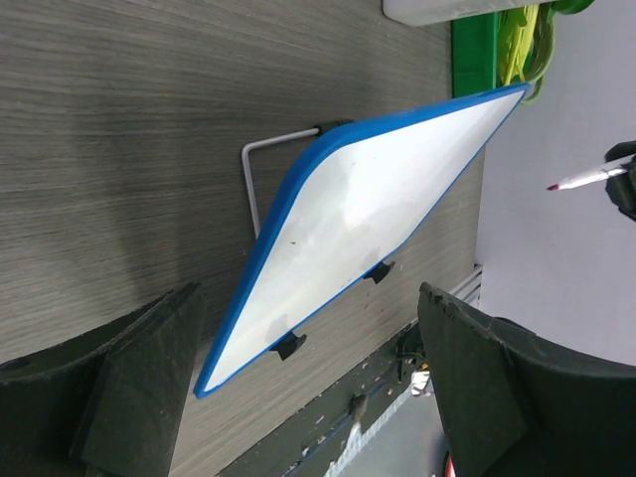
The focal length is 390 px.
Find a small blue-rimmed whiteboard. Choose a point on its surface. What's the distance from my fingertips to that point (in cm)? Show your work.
Where the fingertips would meet: at (310, 288), depth ≈ 14.9 cm
Small blue-rimmed whiteboard: at (370, 179), depth ≈ 18.2 cm
Ahead = object depth − fingertip depth = 18.2 − 14.9 = 3.3 cm
Right of the fingertips ≈ 2.7 cm
Down from the fingertips ≈ -4.7 cm
Total distance = √(ahead² + right² + down²) = √(3.3² + 2.7² + (-4.7)²) = 6.3 cm
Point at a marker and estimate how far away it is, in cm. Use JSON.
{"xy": [601, 173], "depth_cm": 25.4}
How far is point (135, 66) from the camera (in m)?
0.21
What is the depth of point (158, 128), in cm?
22.8
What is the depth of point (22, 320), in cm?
18.8
